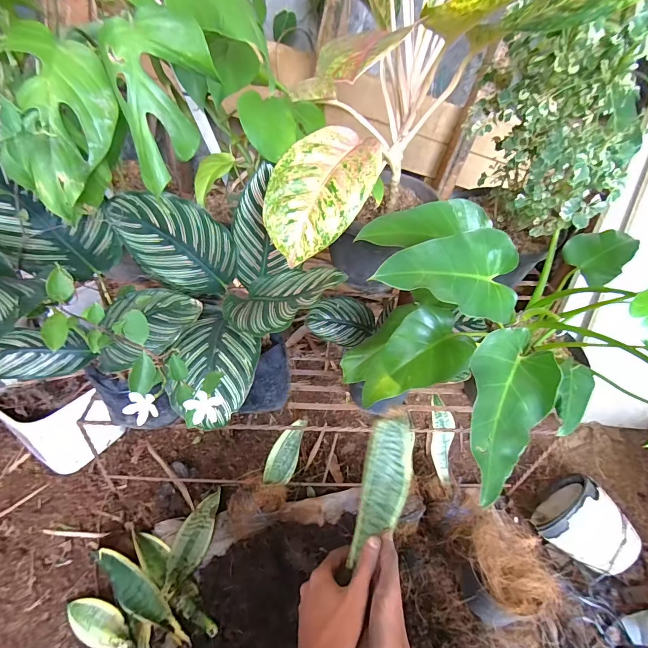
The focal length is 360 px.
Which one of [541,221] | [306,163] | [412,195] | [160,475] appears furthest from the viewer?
[160,475]

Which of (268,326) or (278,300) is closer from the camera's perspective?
(268,326)

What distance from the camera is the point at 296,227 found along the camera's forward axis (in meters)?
0.484

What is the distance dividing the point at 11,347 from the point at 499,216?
2.813ft

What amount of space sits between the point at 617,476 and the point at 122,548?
1295mm

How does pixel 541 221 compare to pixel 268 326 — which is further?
pixel 541 221

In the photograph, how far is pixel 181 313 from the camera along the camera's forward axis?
53.6 centimetres

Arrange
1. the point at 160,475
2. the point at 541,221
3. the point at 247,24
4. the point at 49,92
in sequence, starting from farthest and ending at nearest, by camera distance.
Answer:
the point at 160,475 > the point at 541,221 > the point at 247,24 > the point at 49,92

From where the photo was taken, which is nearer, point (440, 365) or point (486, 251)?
point (486, 251)

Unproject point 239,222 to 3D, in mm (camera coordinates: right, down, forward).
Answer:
(-128, -155, 551)

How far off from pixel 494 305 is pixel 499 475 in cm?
19.3

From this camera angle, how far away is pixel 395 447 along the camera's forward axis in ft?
1.604

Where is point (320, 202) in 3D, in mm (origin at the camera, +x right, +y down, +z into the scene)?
(-4, -160, 478)

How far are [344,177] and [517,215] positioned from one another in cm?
41.0

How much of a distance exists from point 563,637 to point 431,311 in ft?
2.277

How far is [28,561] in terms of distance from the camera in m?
0.764

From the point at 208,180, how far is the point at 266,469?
605 mm

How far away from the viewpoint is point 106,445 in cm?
97.4

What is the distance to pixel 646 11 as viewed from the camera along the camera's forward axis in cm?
31.7

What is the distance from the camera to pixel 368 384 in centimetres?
53.9

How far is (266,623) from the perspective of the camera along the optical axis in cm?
68.3

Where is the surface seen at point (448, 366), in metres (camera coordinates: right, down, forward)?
(0.177, 0.060, 0.517)

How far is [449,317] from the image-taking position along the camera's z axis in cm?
51.9
